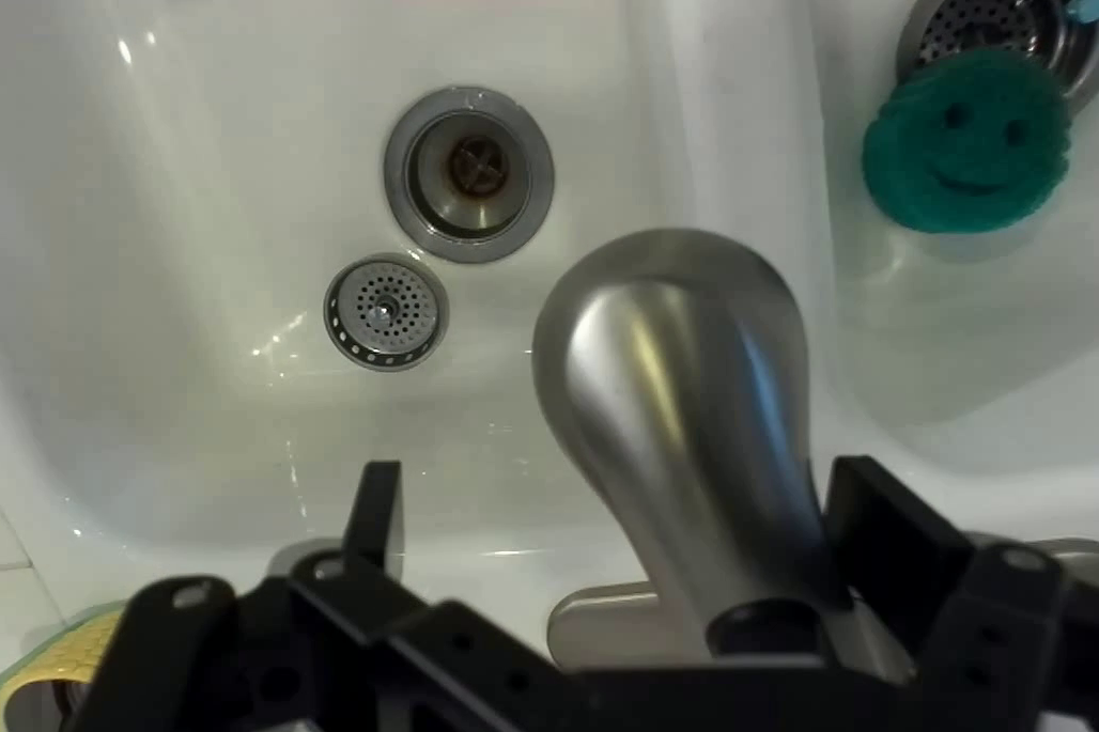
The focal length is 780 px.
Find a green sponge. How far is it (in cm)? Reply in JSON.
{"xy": [966, 137], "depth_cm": 42.8}
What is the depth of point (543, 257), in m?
0.532
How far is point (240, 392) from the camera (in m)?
0.575
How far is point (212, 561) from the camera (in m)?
0.435
